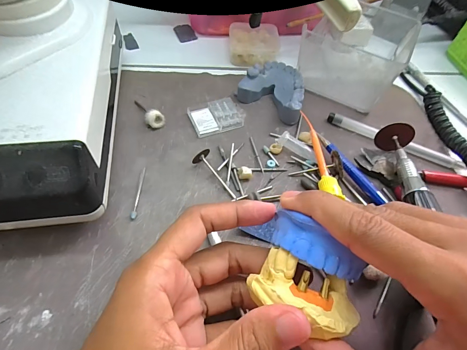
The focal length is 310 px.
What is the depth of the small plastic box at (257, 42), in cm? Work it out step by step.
Opposite edges: (228, 45), (280, 45)
Physical size ≈ 5.8 cm
Size in pixels = 280 - 228 = 52 px
Distance = focal length * physical size / size in pixels = 310 * 5.8 / 52 = 34.6 cm
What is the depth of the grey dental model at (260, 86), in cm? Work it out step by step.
Opposite edges: (238, 83), (300, 114)
Physical size ≈ 6.7 cm
Size in pixels = sqrt((300 - 238)^2 + (114 - 83)^2) = 69 px
Distance = focal length * physical size / size in pixels = 310 * 6.7 / 69 = 30.1 cm
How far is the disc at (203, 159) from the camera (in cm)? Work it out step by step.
Opposite edges: (204, 149), (232, 198)
Physical size ≈ 4.5 cm
Size in pixels = sqrt((232 - 204)^2 + (198 - 149)^2) = 56 px
Distance = focal length * physical size / size in pixels = 310 * 4.5 / 56 = 24.9 cm
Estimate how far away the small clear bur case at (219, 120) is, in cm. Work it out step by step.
Opposite edges: (191, 123), (243, 109)
Physical size ≈ 5.0 cm
Size in pixels = sqrt((243 - 191)^2 + (123 - 109)^2) = 54 px
Distance = focal length * physical size / size in pixels = 310 * 5.0 / 54 = 28.7 cm
